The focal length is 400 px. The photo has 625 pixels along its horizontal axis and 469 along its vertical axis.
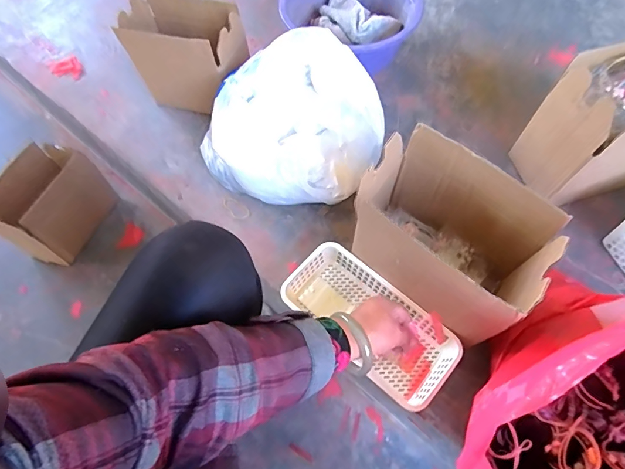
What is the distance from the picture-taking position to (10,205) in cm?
78.2

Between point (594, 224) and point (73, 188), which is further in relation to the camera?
point (73, 188)

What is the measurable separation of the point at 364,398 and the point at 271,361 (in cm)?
45.5

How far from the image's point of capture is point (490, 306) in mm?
440

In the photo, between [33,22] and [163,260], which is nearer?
[163,260]

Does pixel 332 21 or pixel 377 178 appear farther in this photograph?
pixel 332 21

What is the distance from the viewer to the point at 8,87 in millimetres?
1131

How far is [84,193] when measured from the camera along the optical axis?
834 millimetres

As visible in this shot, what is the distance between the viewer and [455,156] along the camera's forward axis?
0.51 meters

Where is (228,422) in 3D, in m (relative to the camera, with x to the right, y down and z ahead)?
(-0.071, 0.158, 0.334)

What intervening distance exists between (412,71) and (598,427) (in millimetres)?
721

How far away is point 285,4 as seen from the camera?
849 millimetres

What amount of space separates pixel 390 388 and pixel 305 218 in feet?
1.06

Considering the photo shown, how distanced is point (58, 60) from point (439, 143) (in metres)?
0.93

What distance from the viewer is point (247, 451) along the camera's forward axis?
725 millimetres

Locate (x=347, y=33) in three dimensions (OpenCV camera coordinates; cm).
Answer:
(7.6, -42.9, 84.9)

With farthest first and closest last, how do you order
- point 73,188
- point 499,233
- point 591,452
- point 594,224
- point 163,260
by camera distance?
point 73,188 > point 594,224 > point 499,233 > point 591,452 > point 163,260

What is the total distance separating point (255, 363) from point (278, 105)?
487mm

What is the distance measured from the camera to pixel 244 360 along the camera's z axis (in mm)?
353

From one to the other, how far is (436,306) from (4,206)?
824 millimetres

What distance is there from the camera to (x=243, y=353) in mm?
355

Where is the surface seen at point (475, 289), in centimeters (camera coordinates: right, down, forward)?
(18.0, 6.1, 44.1)

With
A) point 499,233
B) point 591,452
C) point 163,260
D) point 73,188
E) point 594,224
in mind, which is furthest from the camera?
point 73,188
